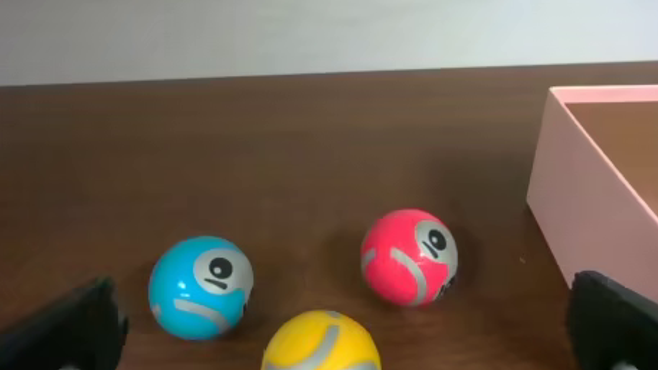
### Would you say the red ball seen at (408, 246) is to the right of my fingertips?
yes

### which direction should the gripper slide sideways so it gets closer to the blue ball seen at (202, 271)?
left

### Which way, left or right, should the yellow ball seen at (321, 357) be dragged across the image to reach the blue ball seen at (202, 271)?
left

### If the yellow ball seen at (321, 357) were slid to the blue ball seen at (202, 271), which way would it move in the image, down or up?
up

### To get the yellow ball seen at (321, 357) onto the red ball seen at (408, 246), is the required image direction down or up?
up

